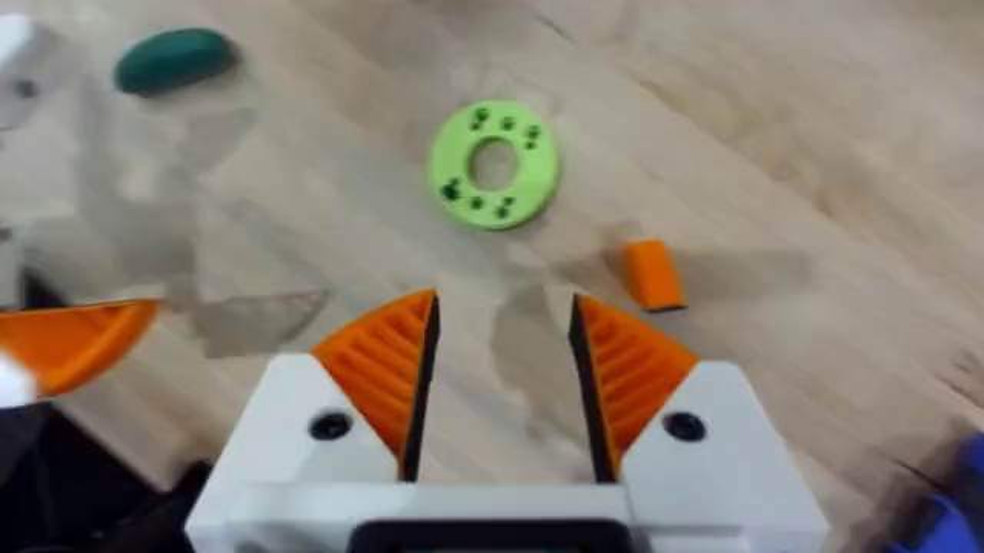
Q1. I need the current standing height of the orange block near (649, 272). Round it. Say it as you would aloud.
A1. nine centimetres

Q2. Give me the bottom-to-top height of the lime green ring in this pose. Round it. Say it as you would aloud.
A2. two centimetres

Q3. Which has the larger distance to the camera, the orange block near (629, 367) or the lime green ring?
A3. the lime green ring

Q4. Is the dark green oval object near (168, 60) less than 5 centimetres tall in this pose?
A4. yes

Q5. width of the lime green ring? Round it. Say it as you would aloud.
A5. nine centimetres

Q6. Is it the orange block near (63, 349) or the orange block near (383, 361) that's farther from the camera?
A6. the orange block near (63, 349)

